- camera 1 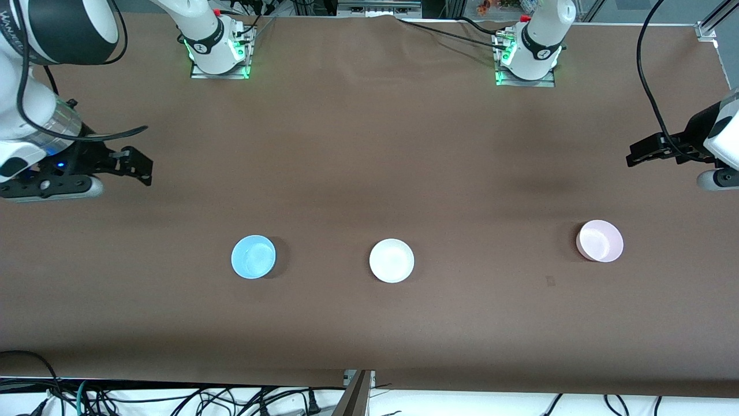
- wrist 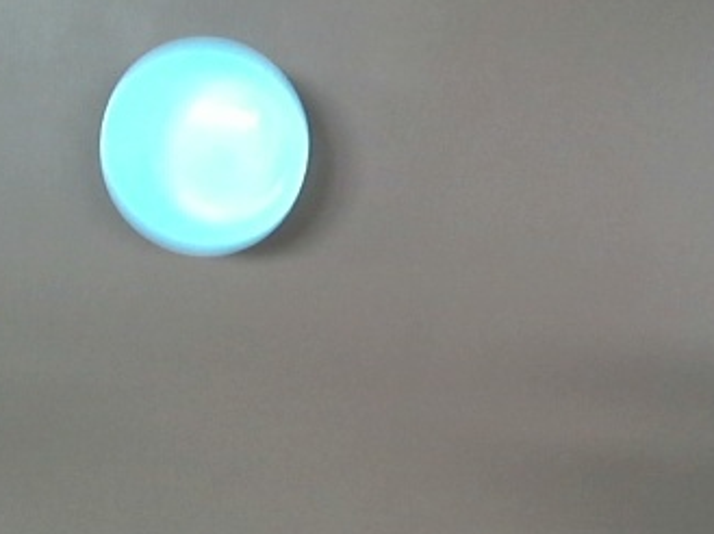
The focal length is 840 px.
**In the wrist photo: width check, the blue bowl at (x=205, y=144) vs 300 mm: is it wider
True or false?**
False.

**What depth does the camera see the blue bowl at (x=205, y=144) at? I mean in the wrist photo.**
524 mm.

